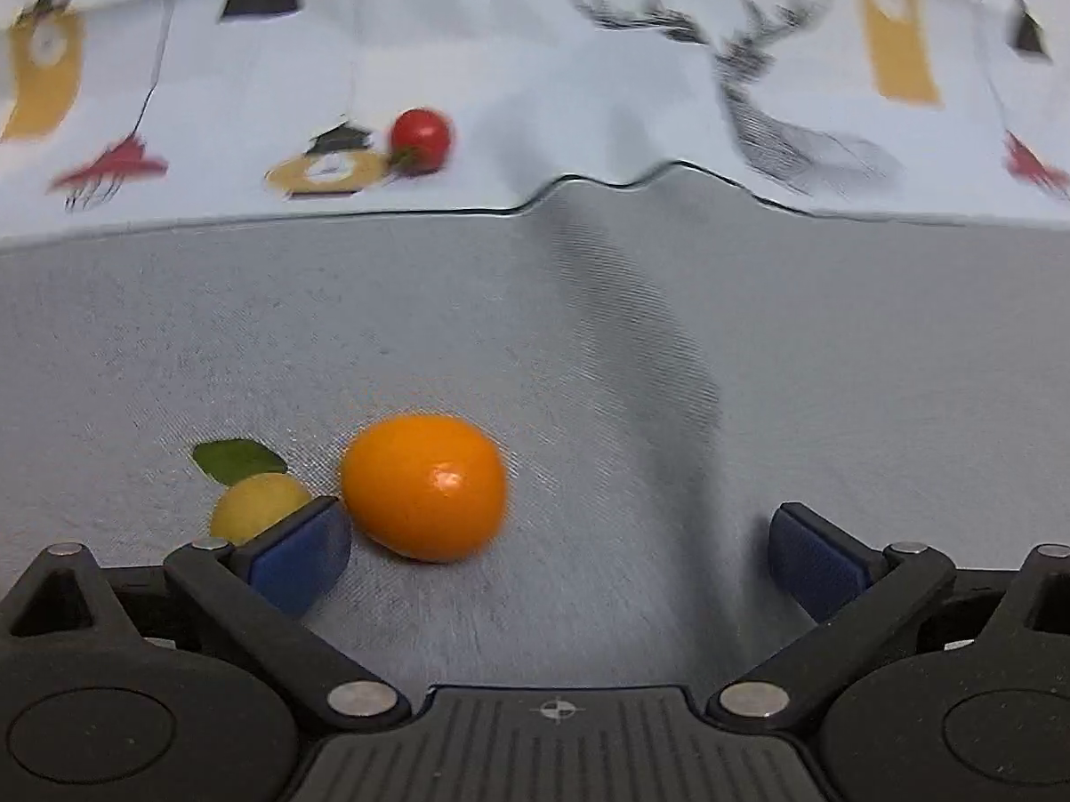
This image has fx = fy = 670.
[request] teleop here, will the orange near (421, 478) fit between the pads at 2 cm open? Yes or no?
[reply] No
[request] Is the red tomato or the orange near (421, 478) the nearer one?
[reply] orange
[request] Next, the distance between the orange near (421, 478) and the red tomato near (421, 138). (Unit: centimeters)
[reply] 19.2
